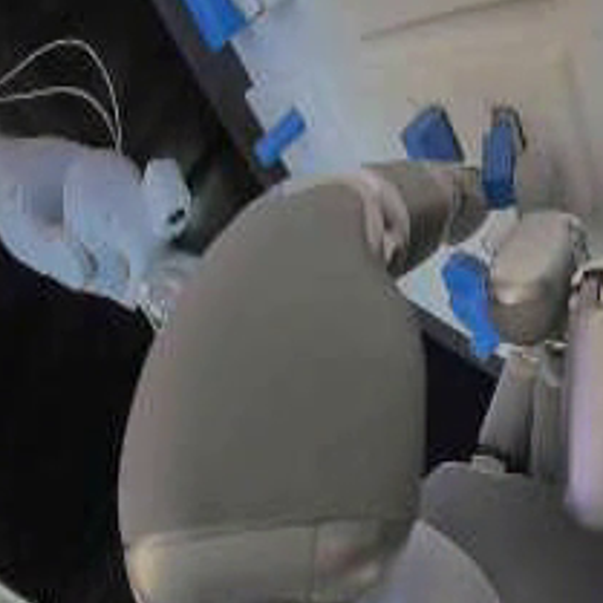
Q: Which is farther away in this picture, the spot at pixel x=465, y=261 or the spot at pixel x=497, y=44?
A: The spot at pixel x=465, y=261
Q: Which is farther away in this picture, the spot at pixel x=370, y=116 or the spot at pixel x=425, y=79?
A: The spot at pixel x=370, y=116
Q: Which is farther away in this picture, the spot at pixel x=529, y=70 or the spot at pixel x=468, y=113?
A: The spot at pixel x=468, y=113
